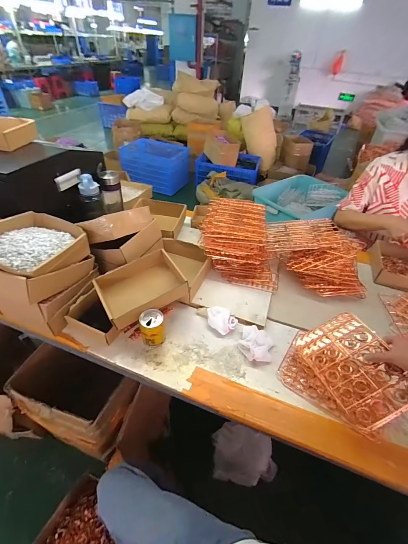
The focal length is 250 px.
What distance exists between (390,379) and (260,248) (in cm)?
45.6

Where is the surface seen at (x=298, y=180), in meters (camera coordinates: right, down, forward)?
(0.728, -0.707, 1.946)

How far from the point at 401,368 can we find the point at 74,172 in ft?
3.285

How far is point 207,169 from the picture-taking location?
7.281 feet

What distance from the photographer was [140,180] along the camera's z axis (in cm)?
228.1

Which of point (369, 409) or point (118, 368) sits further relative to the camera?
point (118, 368)

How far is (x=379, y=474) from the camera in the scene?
495 mm

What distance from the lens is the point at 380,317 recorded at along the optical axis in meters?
0.745

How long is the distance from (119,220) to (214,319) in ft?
1.265

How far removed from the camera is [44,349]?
846 mm

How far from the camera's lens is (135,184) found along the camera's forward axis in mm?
1243

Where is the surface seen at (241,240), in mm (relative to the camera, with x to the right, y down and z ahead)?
(114, -96, 773)

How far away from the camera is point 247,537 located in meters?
0.493

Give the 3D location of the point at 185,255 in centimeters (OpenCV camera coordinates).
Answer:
(-6.6, -5.7, 89.6)

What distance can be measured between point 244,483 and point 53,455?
824mm

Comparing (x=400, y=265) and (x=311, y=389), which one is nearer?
(x=311, y=389)

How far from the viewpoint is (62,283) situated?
633 millimetres

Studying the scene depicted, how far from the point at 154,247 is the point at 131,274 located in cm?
16.7

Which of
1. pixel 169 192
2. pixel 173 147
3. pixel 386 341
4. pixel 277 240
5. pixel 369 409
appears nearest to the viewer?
pixel 369 409

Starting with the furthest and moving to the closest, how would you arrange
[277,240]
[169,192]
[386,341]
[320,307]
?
1. [169,192]
2. [277,240]
3. [320,307]
4. [386,341]

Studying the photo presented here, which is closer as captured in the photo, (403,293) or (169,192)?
(403,293)

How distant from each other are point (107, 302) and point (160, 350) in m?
0.204

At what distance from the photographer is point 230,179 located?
7.280ft
